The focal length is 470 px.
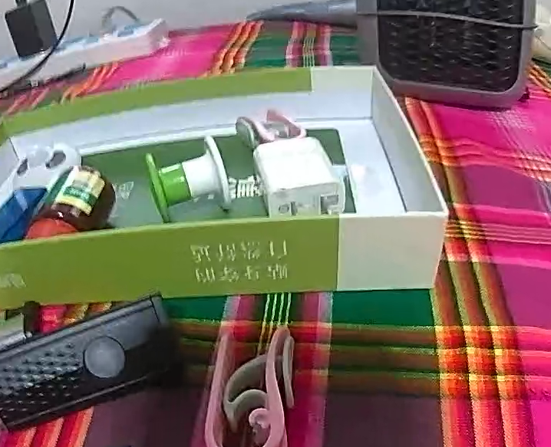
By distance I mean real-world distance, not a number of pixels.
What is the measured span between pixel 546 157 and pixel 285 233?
0.627 feet

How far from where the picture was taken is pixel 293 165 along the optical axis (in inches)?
8.05

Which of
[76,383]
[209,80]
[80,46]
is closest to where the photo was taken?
[76,383]

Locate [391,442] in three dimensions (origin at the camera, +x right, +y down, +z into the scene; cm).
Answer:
(3.5, 6.2, 12.3)

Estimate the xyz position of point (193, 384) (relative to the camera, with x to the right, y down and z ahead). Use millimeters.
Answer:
(-26, 52, 145)

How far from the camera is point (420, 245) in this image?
0.516 feet

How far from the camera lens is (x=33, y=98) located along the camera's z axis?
416 millimetres

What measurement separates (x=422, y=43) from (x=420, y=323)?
19.8 cm

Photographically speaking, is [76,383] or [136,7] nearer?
[76,383]

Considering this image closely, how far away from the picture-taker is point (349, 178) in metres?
0.23

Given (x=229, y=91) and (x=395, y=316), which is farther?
(x=229, y=91)

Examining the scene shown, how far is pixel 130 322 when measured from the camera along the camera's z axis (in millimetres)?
136

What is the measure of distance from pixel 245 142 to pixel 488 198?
0.13m

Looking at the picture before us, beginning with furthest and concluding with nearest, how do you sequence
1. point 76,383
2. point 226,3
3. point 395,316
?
point 226,3
point 395,316
point 76,383

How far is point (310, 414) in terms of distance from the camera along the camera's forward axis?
5.21 inches

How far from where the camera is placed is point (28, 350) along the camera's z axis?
0.418 feet

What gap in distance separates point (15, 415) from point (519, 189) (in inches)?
9.53

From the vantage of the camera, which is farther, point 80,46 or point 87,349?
point 80,46

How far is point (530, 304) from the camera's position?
0.526ft

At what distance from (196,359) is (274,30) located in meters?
0.43

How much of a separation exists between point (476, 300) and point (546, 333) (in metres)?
0.03

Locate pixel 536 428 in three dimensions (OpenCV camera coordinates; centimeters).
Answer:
(8.3, 5.8, 12.1)

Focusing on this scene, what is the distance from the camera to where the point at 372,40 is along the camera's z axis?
0.29 m
